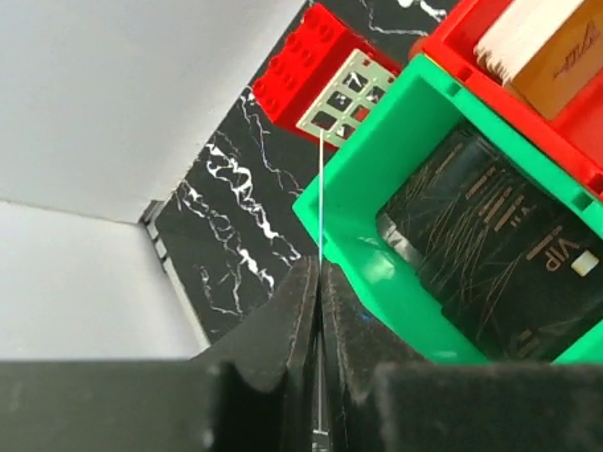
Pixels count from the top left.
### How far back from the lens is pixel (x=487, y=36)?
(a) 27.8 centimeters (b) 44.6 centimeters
(a)

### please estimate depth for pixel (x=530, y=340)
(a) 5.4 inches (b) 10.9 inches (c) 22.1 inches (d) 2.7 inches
(b)

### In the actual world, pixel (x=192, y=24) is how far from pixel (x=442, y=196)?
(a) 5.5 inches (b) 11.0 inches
(b)

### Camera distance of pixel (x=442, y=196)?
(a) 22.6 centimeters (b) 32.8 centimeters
(b)

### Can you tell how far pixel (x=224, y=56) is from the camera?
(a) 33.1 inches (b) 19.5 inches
(b)

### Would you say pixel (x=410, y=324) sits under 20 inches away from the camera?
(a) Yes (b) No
(a)

